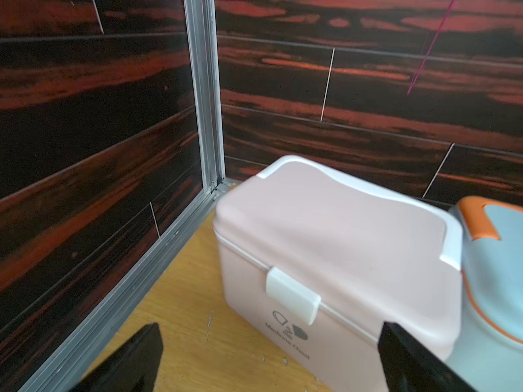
- In gripper-forward terms, how far away is the pinkish kit seen at (x=338, y=247) from the tips in mm? A rough figure will do. Number only.
= 89
- In the left-right direction, how far is the pinkish kit seen at (x=338, y=247) from the fingers in mm? A rough figure will do. Number only. Positive means right.
= 59
